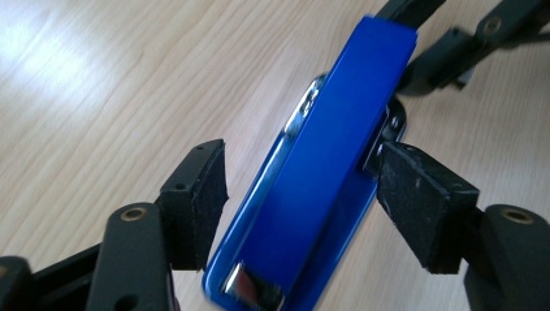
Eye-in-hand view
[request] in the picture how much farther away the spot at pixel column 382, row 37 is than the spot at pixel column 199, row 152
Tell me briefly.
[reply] Something like 0.024 m.
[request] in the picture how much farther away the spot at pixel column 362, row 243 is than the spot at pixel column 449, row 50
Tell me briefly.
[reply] Something like 0.023 m.
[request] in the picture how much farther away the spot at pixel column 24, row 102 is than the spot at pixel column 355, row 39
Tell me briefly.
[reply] Something like 0.068 m.
